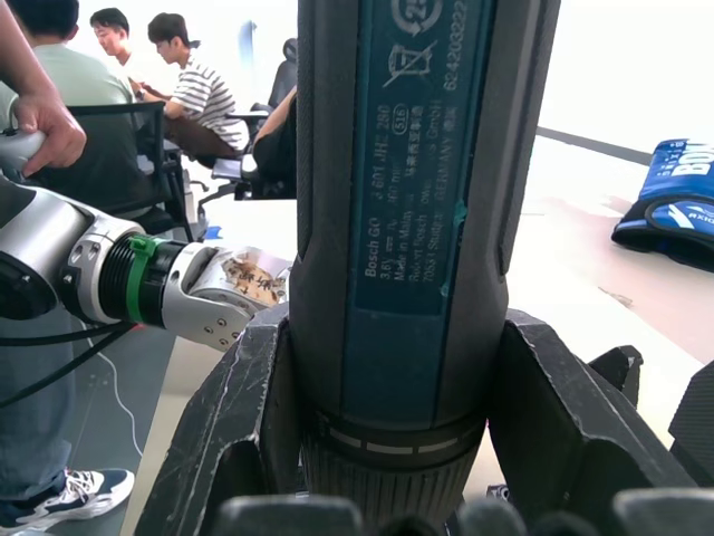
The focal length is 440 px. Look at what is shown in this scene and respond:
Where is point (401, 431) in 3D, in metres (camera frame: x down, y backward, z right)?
(0.027, -0.073, 0.007)

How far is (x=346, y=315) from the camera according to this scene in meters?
0.066

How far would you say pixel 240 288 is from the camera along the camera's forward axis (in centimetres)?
25.1

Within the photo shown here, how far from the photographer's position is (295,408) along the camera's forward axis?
7.7 cm

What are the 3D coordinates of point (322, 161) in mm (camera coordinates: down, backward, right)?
(-14, -61, -5)

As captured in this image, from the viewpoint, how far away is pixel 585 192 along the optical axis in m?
0.768

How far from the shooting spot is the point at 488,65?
56 millimetres

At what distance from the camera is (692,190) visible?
0.554m

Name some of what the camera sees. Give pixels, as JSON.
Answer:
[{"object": "table", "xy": [580, 246]}]

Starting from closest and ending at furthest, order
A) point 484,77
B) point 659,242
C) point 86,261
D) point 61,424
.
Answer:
point 484,77, point 86,261, point 659,242, point 61,424

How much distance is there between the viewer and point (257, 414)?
5.9 cm

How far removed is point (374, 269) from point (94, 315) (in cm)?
25.4

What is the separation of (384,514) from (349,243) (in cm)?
5.2

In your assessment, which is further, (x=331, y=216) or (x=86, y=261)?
(x=86, y=261)

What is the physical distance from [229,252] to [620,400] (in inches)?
9.07

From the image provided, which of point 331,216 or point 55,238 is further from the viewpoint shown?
point 55,238

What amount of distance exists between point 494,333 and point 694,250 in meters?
0.560

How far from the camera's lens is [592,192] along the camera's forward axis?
0.770m
